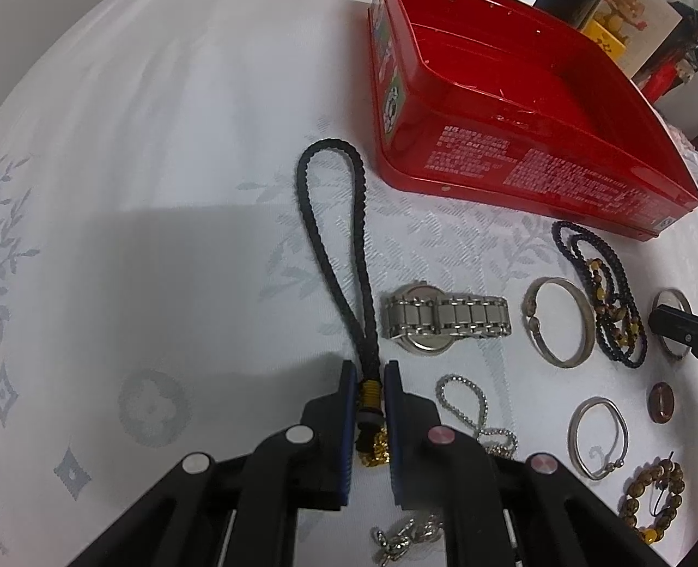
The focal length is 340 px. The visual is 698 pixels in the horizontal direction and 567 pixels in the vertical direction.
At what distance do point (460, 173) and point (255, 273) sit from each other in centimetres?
10.5

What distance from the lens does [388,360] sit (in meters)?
0.130

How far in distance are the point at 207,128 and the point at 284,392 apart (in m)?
0.145

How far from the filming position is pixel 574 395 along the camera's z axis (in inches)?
5.35

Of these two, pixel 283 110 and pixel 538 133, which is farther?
pixel 283 110

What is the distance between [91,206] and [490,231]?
0.213 meters

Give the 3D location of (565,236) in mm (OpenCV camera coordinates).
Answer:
(134, -30, 176)

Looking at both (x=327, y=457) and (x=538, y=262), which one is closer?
(x=327, y=457)

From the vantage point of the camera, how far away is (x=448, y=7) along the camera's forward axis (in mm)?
228

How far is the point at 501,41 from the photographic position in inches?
9.98

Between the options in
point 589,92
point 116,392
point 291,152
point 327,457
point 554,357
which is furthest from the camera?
point 589,92

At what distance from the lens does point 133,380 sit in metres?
0.111

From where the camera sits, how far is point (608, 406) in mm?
136

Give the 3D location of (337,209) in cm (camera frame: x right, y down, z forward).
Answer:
(-0.5, -3.4, 15.3)

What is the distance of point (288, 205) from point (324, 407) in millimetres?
94

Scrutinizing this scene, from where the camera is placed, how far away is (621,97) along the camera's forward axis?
0.673 feet

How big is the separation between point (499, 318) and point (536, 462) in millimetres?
82

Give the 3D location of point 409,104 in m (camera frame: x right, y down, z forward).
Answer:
(0.024, -0.073, 0.121)

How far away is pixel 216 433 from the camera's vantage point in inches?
4.34

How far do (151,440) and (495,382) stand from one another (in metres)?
0.147

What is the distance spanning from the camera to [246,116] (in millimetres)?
168

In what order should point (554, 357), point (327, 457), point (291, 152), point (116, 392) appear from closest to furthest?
point (327, 457) → point (116, 392) → point (554, 357) → point (291, 152)

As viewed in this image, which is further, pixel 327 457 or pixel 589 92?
pixel 589 92
